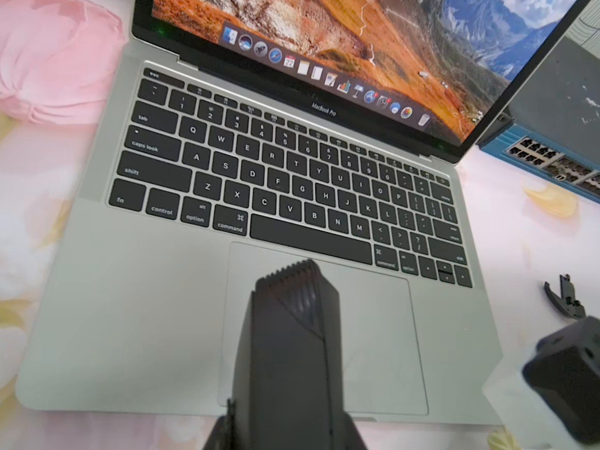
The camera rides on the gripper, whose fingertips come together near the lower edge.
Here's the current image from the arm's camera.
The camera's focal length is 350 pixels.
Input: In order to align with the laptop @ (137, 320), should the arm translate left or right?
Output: Left
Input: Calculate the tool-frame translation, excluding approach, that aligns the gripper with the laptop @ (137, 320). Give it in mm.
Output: Left by 72 mm, then down by 25 mm
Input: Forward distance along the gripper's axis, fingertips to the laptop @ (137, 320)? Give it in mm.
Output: Approx. 75 mm
